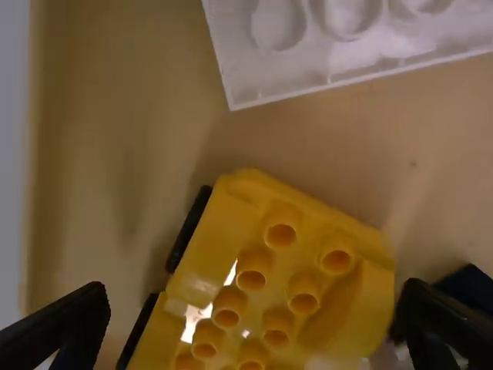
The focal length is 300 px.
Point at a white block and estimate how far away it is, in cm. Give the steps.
Position in the image: (354, 39)
Opposite edges: (216, 55), (474, 55)
Apparent size = 474 − 216 = 258 px
Real size ≈ 6.0 cm
Distance from the camera = focal length × real size / apparent size = 300 × 6.0 / 258 = 7.0 cm
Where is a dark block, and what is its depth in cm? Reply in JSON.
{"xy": [467, 289], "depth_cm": 10.2}
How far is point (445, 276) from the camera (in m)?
0.107
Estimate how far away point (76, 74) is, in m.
0.083
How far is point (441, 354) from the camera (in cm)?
8.0
